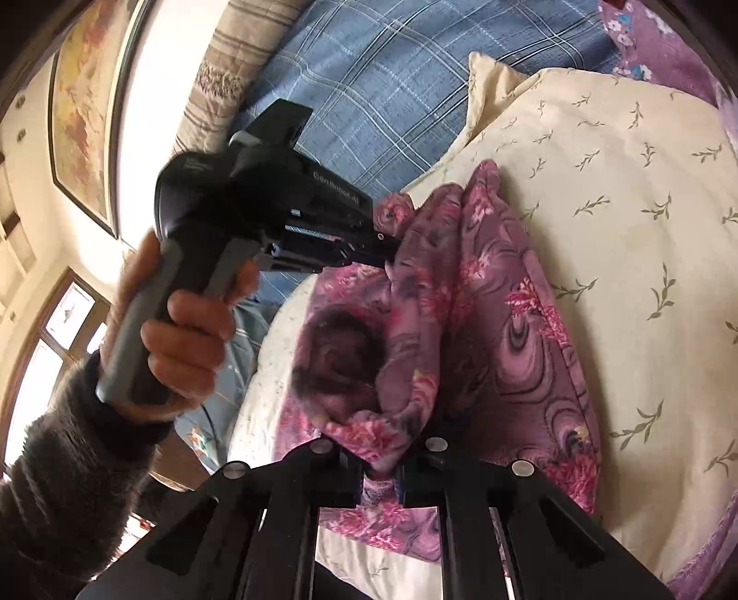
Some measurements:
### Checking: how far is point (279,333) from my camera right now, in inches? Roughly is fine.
24in.

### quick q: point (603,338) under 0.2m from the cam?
Yes.

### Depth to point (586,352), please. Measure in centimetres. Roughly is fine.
10cm.

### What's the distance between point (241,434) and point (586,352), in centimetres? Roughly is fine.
61cm.

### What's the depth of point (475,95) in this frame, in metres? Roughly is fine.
0.26m.

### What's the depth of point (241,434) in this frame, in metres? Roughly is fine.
0.52m.

